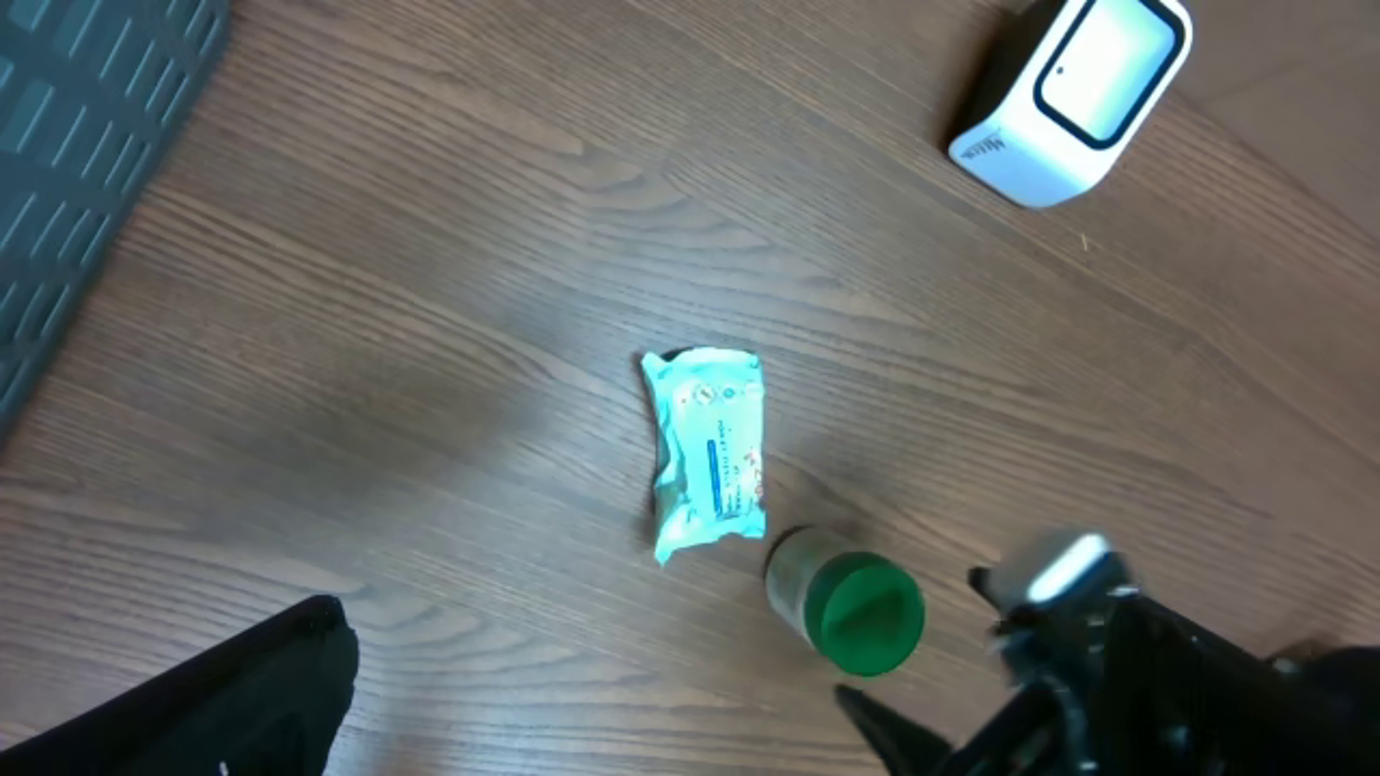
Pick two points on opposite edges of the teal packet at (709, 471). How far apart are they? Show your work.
Real size ≈ 11.7 cm
Edges: (700, 348), (715, 539)
Size in pixels = √((715 - 700)² + (539 - 348)²) = 192 px
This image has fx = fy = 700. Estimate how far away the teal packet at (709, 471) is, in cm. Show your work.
Depth = focal length × real size / size in pixels = 700 × 11.7 / 192 = 42.7 cm
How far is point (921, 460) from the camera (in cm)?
49.1
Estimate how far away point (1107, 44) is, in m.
0.417
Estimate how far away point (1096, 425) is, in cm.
53.1
